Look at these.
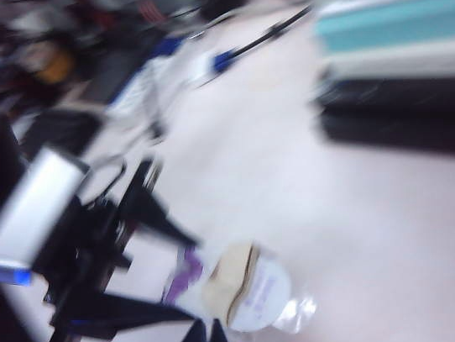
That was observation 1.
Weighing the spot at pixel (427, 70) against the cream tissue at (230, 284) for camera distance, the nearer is the cream tissue at (230, 284).
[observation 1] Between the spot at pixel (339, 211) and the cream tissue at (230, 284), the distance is 13.0 centimeters.
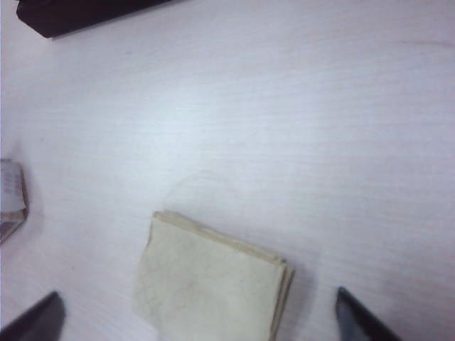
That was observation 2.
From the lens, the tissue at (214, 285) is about 13.6 centimeters away.
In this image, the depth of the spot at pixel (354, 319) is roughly 8.0 centimeters.
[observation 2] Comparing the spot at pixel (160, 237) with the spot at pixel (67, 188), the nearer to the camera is the spot at pixel (160, 237).
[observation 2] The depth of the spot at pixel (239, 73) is 15.9 centimeters.
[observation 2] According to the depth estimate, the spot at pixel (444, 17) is 11.6 centimeters from the camera.
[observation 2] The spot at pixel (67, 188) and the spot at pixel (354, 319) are 19.1 centimeters apart.
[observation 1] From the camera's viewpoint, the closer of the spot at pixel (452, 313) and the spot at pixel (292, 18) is the spot at pixel (452, 313).
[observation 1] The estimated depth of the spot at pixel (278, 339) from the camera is 27.7 centimeters.
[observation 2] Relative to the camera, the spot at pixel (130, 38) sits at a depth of 21.0 centimeters.
